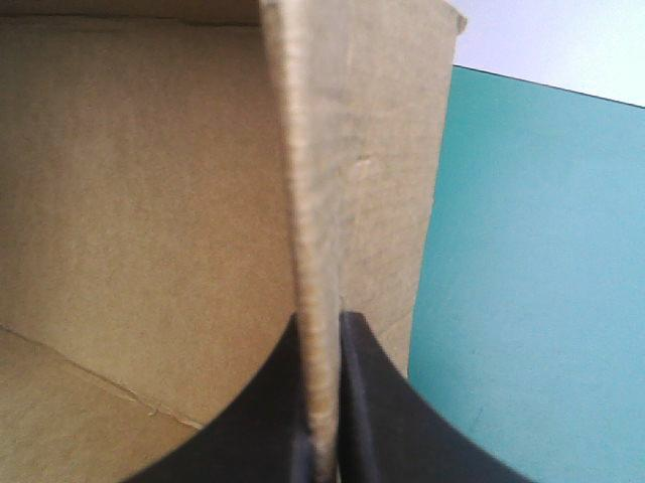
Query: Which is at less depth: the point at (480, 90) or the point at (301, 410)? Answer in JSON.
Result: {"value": "point at (301, 410)"}
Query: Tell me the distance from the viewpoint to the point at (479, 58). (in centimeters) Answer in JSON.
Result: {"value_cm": 49.4}
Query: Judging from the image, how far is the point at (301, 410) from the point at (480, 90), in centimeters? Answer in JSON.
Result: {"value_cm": 44.9}
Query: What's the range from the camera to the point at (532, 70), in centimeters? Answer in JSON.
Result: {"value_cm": 47.3}
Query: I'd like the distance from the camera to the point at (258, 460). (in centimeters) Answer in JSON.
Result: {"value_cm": 6.3}
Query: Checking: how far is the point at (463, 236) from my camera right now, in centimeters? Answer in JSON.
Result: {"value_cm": 40.8}
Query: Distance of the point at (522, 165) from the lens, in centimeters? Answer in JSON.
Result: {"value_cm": 42.5}
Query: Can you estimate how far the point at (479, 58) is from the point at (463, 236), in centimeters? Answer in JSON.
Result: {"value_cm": 19.7}
